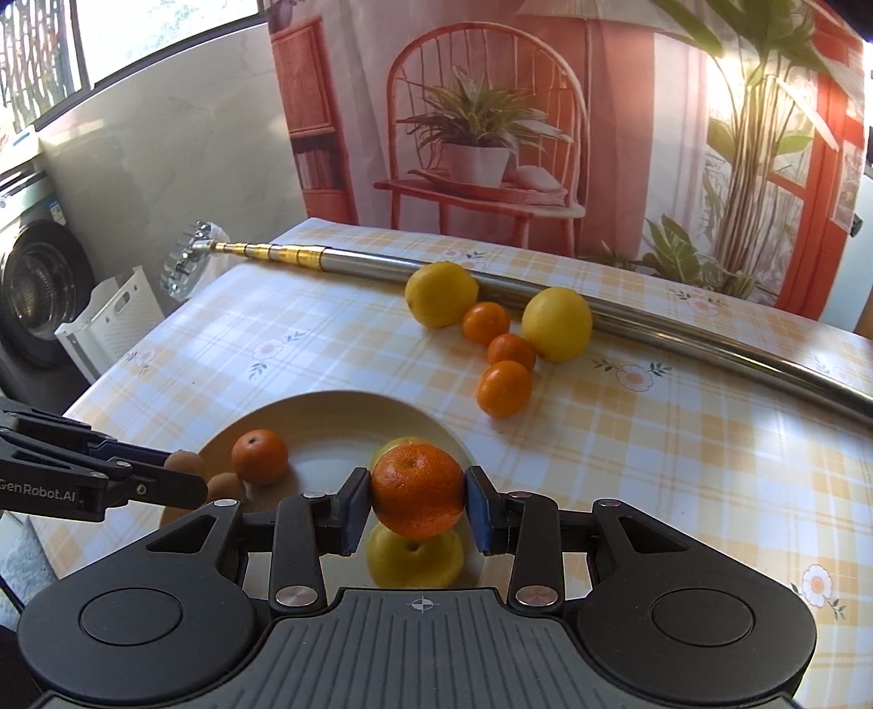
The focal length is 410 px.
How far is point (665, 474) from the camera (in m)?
0.224
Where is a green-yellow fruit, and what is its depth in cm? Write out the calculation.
Location: (441, 291)
Endpoints: (415, 319), (465, 269)
Size in pixels = sqrt((465 - 415)**2 + (319 - 269)**2) = 71 px
Actual size ~ 6.0 cm
Depth = focal length * actual size / size in pixels = 410 * 6.0 / 71 = 34.6 cm
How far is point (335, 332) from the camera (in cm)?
37.3
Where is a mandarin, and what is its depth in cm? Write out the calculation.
Location: (416, 483)
Endpoints: (417, 443), (417, 540)
Size in pixels = 540 - 443 = 97 px
Actual size ~ 3.2 cm
Depth = focal length * actual size / size in pixels = 410 * 3.2 / 97 = 13.5 cm
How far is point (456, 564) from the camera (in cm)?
17.1
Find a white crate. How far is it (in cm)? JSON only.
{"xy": [116, 318], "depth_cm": 91.5}
